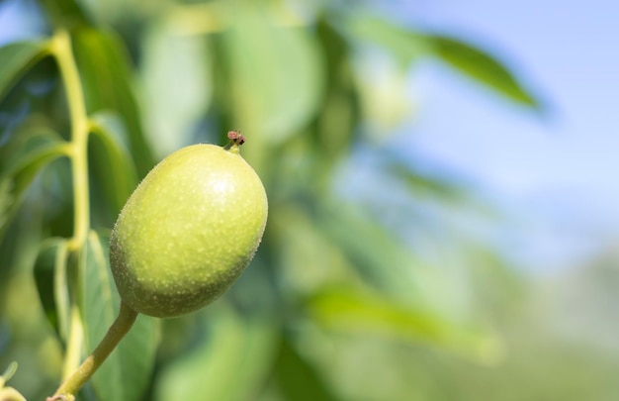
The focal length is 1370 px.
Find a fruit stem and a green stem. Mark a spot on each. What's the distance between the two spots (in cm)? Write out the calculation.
Fruit stem: at (98, 353), depth ≈ 26.3 cm
Green stem: at (78, 175), depth ≈ 36.5 cm
Gap across the image ≈ 4.2 cm
Depth gap = 36.5 - 26.3 = 10.2 cm
Total distance = √(gap across the image² + depth gap²) = √(4.2² + 10.2²) = 11.0 cm
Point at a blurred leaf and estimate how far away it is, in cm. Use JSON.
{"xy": [400, 323], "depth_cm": 52.6}
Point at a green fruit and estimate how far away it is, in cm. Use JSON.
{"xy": [187, 230], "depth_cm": 26.7}
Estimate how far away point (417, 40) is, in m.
0.507
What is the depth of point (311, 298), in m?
0.557
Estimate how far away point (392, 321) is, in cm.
52.9
